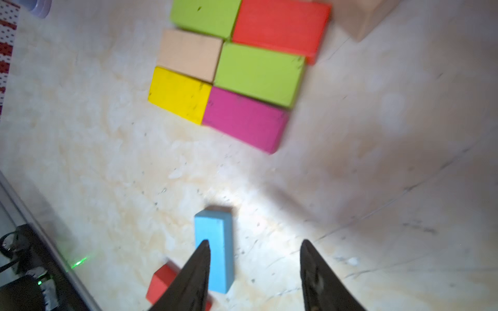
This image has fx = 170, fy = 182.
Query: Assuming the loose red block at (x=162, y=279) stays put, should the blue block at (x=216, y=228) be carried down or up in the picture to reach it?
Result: down
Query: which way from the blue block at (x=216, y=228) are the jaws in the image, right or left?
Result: right
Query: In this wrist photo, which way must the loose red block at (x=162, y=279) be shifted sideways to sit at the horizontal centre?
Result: right
